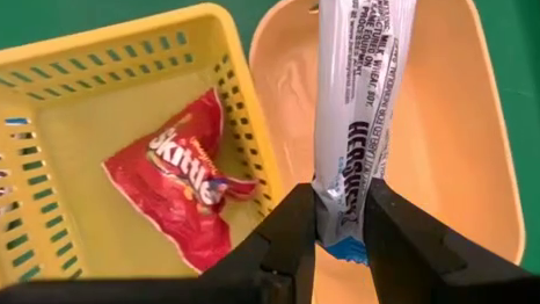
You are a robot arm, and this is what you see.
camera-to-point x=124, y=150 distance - 19.3 cm
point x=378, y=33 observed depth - 8.3 cm
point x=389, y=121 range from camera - 9.2 cm
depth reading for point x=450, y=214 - 21.1 cm
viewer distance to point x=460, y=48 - 17.0 cm
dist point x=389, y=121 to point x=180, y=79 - 13.4 cm
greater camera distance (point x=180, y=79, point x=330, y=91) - Point x=180, y=79
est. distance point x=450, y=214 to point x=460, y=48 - 9.5 cm
